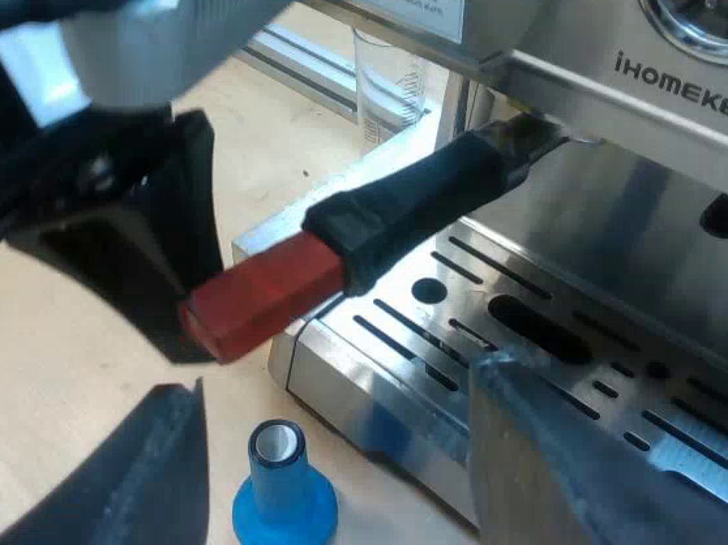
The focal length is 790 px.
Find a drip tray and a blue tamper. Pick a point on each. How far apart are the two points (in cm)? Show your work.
Drip tray: at (546, 350), depth ≈ 38.5 cm
Blue tamper: at (282, 493), depth ≈ 34.3 cm
Gap across the image ≈ 13.7 cm
Depth gap = 38.5 - 34.3 = 4.2 cm
Distance = √(gap across the image² + depth gap²) = √(13.7² + 4.2²) = 14.3 cm
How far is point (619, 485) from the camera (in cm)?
7.9
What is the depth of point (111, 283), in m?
0.24
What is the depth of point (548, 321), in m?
0.40
